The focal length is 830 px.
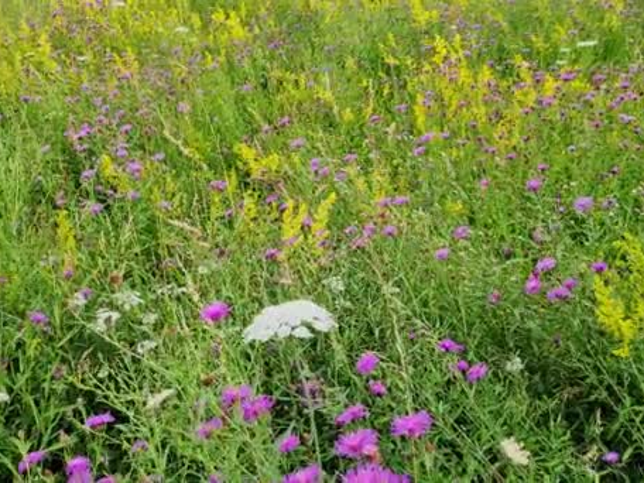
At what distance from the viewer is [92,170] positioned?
10.9ft

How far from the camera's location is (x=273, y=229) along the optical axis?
272 cm

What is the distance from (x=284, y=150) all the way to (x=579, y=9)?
2.44m

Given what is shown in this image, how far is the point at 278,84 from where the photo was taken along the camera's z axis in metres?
4.43

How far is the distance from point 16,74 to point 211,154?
1516mm

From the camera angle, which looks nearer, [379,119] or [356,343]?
[356,343]

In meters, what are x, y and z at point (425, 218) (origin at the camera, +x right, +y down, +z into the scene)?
(0.29, -0.07, 2.35)

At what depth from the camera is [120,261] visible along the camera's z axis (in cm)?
278

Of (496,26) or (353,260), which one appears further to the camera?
(496,26)

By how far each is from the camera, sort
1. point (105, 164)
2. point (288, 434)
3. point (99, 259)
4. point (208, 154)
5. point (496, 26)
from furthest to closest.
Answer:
point (496, 26)
point (208, 154)
point (105, 164)
point (99, 259)
point (288, 434)

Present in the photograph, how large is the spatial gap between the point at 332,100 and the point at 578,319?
1.87 m

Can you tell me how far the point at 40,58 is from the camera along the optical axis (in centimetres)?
447

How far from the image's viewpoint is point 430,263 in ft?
7.44

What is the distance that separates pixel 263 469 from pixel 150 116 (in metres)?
2.69

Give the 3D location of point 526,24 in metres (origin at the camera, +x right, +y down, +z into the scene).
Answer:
(1.21, -1.28, 4.99)

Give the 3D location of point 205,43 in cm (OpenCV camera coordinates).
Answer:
(-68, -116, 487)

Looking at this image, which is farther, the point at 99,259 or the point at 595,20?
the point at 595,20

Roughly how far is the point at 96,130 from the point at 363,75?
1.47m

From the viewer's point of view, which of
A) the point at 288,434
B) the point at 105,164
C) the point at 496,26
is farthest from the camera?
the point at 496,26

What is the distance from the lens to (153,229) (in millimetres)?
3060

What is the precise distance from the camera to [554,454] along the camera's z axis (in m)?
1.60

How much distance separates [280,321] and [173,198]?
1.80 m

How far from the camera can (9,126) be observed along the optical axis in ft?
13.0
